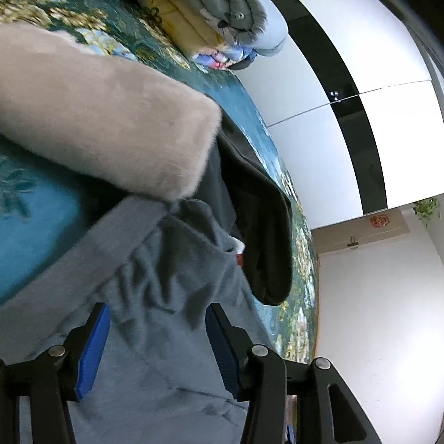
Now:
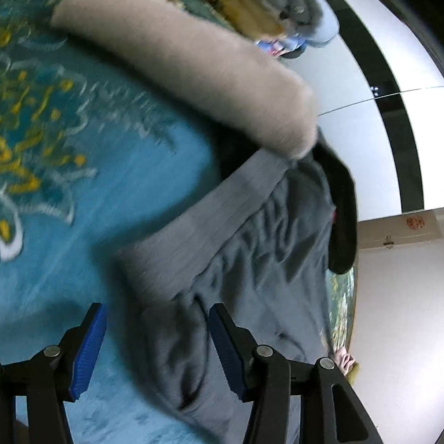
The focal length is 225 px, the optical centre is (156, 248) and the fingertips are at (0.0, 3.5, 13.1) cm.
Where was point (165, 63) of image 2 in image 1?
[11, 125]
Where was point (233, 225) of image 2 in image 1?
[78, 299]
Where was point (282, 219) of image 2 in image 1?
[149, 280]
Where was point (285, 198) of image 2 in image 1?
[155, 253]
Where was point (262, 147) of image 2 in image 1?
[130, 195]
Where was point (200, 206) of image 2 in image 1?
[37, 284]
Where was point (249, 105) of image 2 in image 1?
[101, 150]
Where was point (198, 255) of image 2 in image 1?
[29, 337]
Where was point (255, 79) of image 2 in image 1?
[113, 115]
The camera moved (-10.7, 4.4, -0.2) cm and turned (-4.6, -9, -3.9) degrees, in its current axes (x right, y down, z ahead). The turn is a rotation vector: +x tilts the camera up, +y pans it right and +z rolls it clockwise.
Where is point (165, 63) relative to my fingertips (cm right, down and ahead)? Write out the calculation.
In image 1: (11, 125)
Lens distortion: too large to triangulate
Depth by eye ≈ 15.9 cm
Right of the camera ≈ 0.8 cm
Down from the camera ≈ -17.5 cm
Offset = (right, down, depth) − fingertips = (0.8, -17.5, 15.9) − (0.0, 3.5, 13.1) = (0.8, -21.0, 2.8) cm
Between the fingers? no
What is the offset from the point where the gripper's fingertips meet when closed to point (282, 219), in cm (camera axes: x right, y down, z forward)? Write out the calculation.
In image 1: (149, 280)
Lens distortion: too large to triangulate
Depth by eye ≈ 21.0 cm
Right of the camera ≈ 13.3 cm
Down from the camera ≈ -3.1 cm
Offset = (right, down, depth) − fingertips = (13.3, -3.1, 21.0) − (0.0, 3.5, 13.1) = (13.3, -6.6, 7.9) cm
Between the fingers? no
